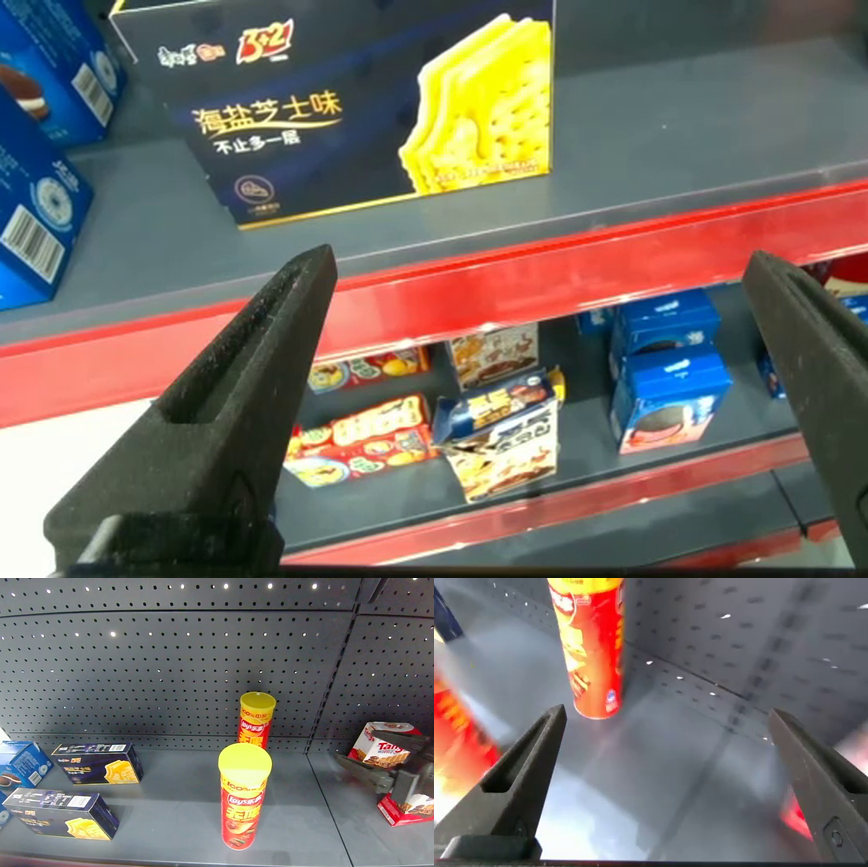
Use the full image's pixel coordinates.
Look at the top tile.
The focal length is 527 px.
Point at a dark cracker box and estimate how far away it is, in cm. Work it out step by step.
Position in the image: (368, 105)
Edge pixels: (169, 114), (552, 114)
Apparent size = 552 - 169 = 383 px
Physical size ≈ 15.8 cm
Depth = focal length × physical size / apparent size = 527 × 15.8 / 383 = 21.7 cm
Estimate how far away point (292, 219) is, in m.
0.253
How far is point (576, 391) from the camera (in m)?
0.633
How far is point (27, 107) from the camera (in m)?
0.281
